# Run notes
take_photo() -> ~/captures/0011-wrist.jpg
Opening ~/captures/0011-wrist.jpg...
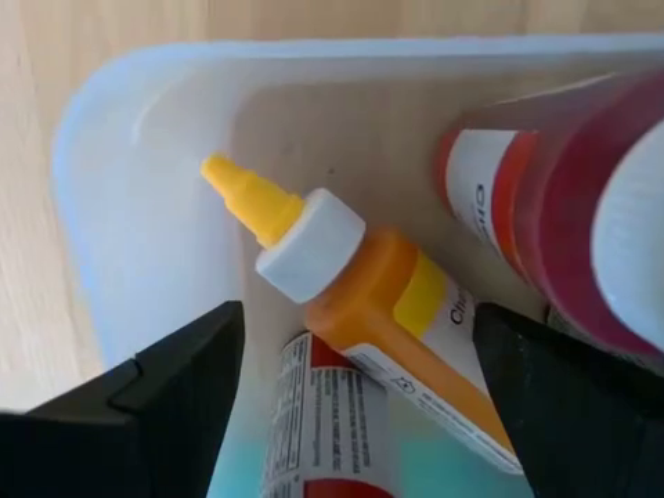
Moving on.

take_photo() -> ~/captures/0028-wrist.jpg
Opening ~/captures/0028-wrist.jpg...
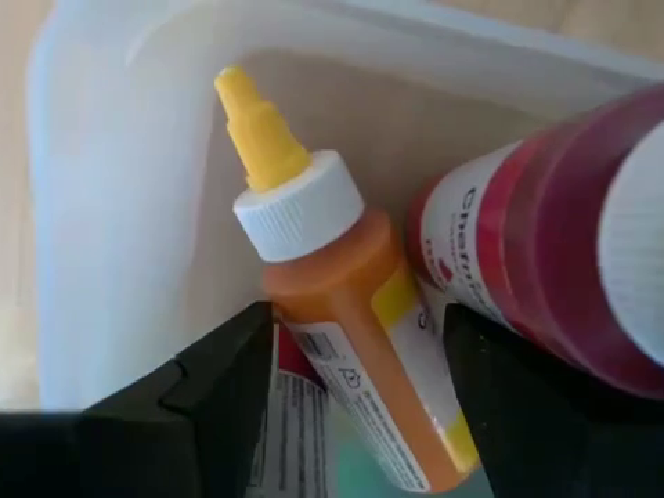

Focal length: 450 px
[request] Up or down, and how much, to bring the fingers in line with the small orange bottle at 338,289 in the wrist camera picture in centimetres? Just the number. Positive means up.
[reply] 1.6
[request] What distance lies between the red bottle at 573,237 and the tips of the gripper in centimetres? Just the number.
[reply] 6.1
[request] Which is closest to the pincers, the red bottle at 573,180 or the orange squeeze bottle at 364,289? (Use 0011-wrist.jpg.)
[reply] orange squeeze bottle
